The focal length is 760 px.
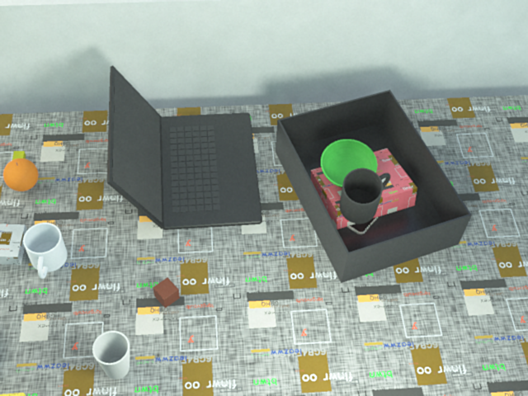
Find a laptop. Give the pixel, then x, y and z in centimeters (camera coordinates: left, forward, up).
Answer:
(181, 162), at (20.1, 185.8, 8.6)

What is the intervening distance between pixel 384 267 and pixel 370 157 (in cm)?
25.8

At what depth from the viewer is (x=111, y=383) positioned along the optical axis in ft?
5.042

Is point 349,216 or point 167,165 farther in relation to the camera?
point 167,165

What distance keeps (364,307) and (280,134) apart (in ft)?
1.509

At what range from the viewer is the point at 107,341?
151.7cm

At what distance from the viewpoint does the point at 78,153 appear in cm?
188.0

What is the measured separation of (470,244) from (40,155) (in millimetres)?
1056

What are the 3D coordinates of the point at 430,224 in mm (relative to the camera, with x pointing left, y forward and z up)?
(-391, 1789, -63)

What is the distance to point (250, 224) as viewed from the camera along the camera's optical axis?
1.772 metres

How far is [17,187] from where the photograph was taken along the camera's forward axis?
1.766 m

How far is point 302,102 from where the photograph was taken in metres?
2.101

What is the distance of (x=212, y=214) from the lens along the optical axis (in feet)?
5.816

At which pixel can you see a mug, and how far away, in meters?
(44,242), 1.721 meters

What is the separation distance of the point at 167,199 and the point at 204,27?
43.0 centimetres

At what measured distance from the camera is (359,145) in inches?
70.09

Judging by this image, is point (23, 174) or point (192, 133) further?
point (192, 133)

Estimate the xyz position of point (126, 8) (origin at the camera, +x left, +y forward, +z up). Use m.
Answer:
(0.323, 1.788, 0.445)
